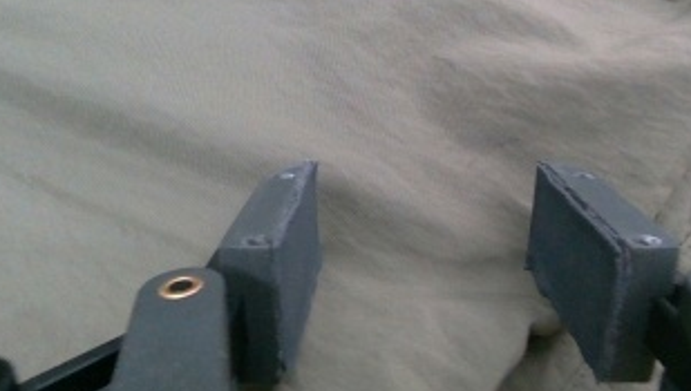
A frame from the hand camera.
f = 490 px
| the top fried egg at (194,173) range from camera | no top fried egg in this image |
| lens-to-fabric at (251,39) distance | 129 mm |
